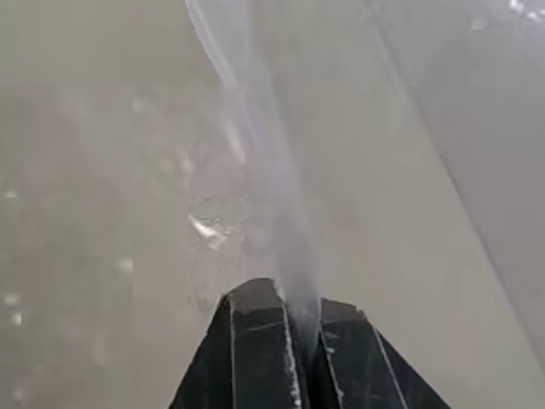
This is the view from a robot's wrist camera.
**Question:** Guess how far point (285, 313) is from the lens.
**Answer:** 8.1 centimeters.

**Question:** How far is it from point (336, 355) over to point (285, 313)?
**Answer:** 1.0 centimeters.

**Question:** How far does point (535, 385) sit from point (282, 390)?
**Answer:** 12.0 centimeters.

